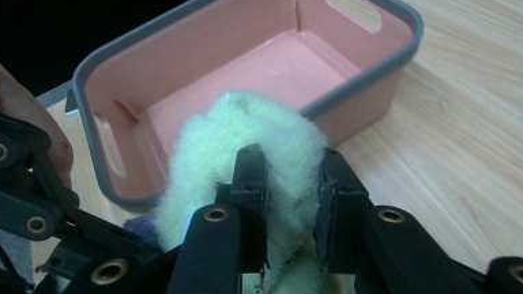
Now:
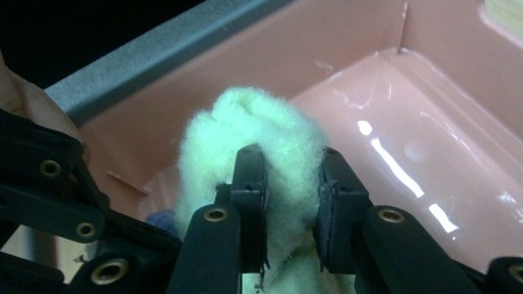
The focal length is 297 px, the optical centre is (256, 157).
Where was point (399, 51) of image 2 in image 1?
[298, 29]
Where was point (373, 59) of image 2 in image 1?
[283, 36]
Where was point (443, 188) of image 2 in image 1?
[318, 94]
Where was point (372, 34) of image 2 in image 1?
[279, 18]
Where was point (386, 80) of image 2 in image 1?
[290, 46]
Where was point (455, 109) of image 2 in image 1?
[326, 56]
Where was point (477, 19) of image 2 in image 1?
[324, 2]
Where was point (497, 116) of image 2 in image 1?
[346, 56]
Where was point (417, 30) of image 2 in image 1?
[303, 15]
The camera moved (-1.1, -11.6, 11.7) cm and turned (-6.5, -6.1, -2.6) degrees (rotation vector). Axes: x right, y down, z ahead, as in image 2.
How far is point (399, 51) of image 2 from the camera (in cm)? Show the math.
In image 1: (298, 29)
Lens distortion: small
Without the rotation = (298, 29) rotated by (6.5, 6.1, 2.6) degrees = (342, -14)
Parallax in y = -14 - 51 = -65 px
Pixels from centre = -14 - 157 = -171 px
Depth = (focal length * move down - pixels from centre * move ahead) / parallax = (297 * (-11.6) - (-171) * 11.7) / (-65) = (-3445.2 - (-2000.7)) / (-65) = -1444.5 / (-65) = 22.2 cm
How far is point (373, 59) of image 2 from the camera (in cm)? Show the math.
In image 1: (283, 36)
Lens distortion: small
Without the rotation = (283, 36) rotated by (6.5, 6.1, 2.6) degrees = (324, -6)
Parallax in y = -6 - 59 = -65 px
Pixels from centre = -6 - 157 = -163 px
Depth = (focal length * move down - pixels from centre * move ahead) / parallax = (297 * (-11.6) - (-163) * 11.7) / (-65) = (-3445.2 - (-1907.1)) / (-65) = -1538.1 / (-65) = 23.7 cm
